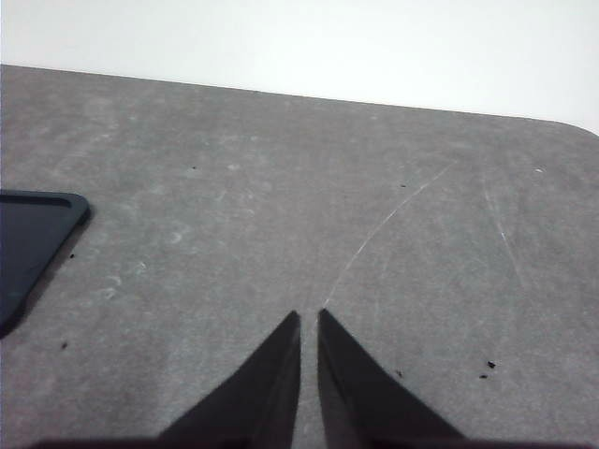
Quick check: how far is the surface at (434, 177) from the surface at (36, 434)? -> Roughly 43.7 cm
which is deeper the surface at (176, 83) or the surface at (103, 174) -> The surface at (176, 83)
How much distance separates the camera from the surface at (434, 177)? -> Roughly 49.8 cm
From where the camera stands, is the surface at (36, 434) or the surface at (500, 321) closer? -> The surface at (36, 434)
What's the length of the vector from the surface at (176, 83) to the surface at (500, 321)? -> Roughly 58.7 cm
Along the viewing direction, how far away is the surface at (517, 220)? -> Roughly 43.3 cm
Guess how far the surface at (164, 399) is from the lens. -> Roughly 22.5 cm
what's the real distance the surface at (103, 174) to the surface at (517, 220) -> Roughly 41.5 cm
